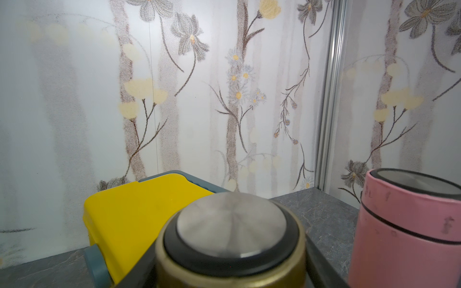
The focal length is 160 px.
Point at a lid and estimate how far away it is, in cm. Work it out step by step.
Position in the image: (233, 234)
Endpoints: (164, 234), (298, 234)
Size in the image = 298 − 164 = 134 px
Real size ≈ 6.0 cm
Depth = focal length × real size / size in the image = 160 × 6.0 / 134 = 7.2 cm
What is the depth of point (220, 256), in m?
0.060
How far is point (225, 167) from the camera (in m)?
0.488
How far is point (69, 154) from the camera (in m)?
0.326
